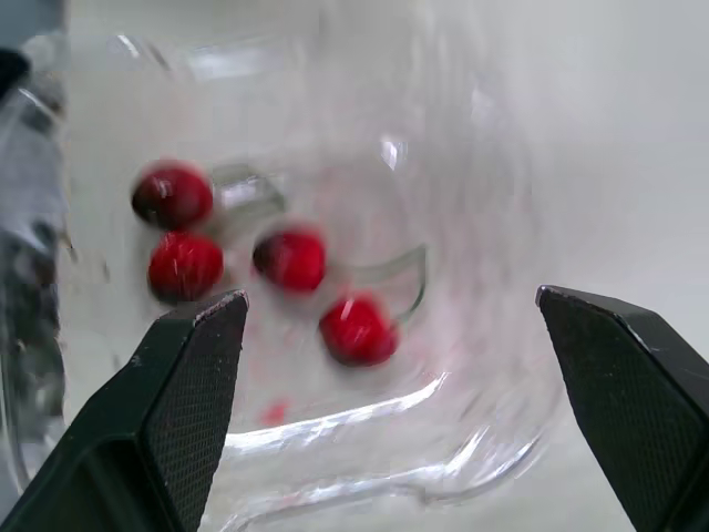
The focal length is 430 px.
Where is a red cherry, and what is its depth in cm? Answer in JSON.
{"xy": [185, 266], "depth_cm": 17.6}
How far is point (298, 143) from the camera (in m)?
0.21
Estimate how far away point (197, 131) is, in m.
0.21
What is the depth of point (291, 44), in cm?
22.0
